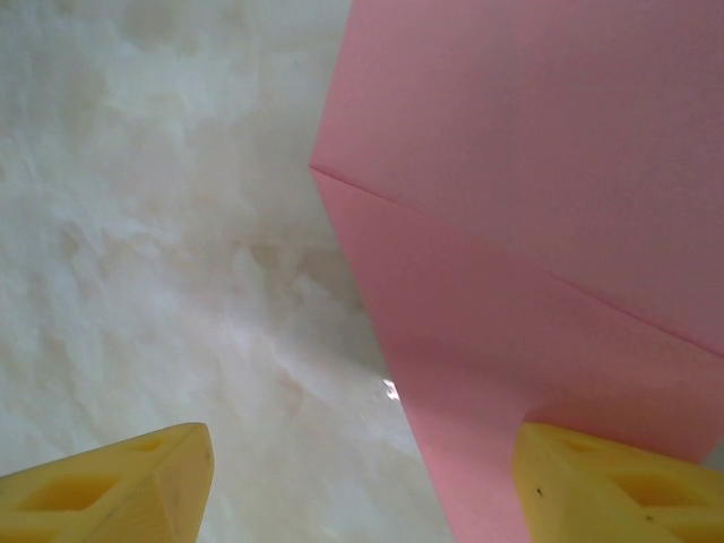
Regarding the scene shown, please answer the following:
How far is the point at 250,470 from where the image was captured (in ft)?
0.443

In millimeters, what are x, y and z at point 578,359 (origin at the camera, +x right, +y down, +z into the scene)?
(40, 16, 83)

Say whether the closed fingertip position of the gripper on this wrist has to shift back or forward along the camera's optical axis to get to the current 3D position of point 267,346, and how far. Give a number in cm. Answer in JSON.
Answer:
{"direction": "forward", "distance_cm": 2.9}

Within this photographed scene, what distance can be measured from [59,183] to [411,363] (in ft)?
0.465

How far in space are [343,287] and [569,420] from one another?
55 millimetres

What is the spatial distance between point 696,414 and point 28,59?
0.213 meters

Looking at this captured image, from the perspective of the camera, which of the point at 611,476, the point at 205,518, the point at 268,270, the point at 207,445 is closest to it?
the point at 611,476

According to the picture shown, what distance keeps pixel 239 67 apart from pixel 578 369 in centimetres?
10.3

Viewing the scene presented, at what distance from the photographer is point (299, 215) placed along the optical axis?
0.109 meters

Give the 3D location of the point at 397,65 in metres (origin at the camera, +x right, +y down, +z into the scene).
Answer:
(0.007, -0.043, 0.090)

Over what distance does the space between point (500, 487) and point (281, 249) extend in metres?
0.075

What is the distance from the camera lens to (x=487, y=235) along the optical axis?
0.088 m

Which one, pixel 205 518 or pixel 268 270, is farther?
pixel 205 518

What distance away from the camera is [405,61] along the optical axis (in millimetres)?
90

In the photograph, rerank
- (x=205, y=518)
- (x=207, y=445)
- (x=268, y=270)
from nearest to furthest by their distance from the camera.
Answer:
(x=207, y=445), (x=268, y=270), (x=205, y=518)

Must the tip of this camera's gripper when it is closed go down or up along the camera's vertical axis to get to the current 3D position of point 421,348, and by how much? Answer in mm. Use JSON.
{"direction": "up", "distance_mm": 19}

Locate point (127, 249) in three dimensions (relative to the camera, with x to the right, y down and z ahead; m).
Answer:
(-0.077, -0.009, 0.145)

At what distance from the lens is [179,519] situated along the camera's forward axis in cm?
7.9

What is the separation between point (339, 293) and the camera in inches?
4.23

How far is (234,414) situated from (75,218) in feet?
0.300

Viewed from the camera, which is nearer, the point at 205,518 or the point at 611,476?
the point at 611,476

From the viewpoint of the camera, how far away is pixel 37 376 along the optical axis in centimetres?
19.1

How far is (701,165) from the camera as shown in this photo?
7.0 centimetres

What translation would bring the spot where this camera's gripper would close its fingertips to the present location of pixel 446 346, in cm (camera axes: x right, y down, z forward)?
(1.7, -2.0, 0.3)

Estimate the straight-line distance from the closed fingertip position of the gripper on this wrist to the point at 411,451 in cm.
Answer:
1.8

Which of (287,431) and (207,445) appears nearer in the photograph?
(207,445)

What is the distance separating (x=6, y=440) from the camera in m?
0.220
